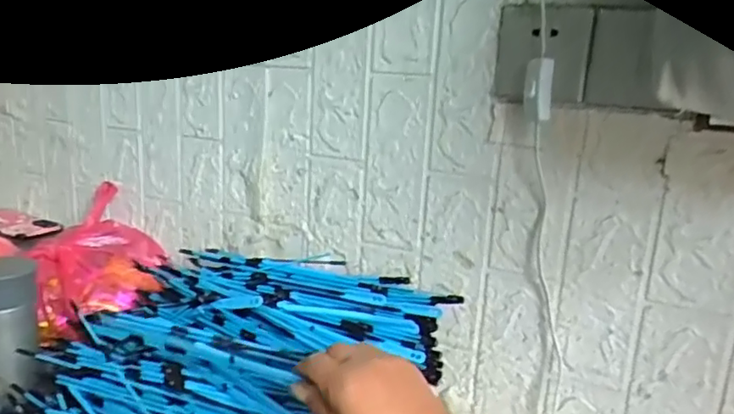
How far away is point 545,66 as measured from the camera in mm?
534

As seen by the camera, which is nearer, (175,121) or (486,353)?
(486,353)

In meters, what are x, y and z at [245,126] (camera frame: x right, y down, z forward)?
(-0.156, -0.103, 0.743)

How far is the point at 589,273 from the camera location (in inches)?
22.61

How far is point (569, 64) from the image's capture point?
0.556 meters

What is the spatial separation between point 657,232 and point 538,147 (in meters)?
0.134

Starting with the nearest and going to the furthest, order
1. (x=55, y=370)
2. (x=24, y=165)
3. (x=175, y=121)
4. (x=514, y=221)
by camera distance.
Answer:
1. (x=55, y=370)
2. (x=514, y=221)
3. (x=175, y=121)
4. (x=24, y=165)

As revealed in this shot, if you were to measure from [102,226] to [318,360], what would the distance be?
1.796 ft

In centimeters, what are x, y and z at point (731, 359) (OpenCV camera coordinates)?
(33.1, 13.8, 52.6)

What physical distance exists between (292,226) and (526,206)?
297mm

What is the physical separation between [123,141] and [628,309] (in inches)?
27.79

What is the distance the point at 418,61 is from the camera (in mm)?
622

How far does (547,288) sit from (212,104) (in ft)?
1.560

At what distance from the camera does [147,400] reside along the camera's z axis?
0.509 m

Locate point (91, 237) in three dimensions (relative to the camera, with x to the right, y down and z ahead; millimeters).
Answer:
(-391, 44, 821)

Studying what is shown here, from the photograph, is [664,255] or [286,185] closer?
[664,255]

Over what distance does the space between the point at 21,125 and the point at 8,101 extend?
0.050 m

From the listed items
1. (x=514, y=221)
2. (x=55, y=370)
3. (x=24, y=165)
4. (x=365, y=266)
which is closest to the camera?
(x=55, y=370)

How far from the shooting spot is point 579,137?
1.816ft

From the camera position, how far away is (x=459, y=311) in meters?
0.653

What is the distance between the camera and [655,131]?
0.524 metres

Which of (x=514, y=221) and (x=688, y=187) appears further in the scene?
(x=514, y=221)

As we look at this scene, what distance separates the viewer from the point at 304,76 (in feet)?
2.262
